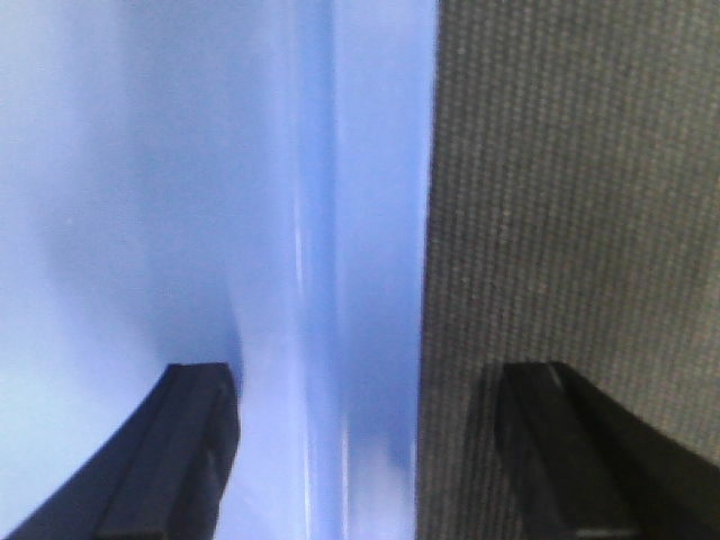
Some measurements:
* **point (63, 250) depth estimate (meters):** 0.112
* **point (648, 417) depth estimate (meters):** 0.134
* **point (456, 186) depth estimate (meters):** 0.119
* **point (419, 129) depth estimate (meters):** 0.090
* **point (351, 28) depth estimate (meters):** 0.080
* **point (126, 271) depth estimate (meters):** 0.114
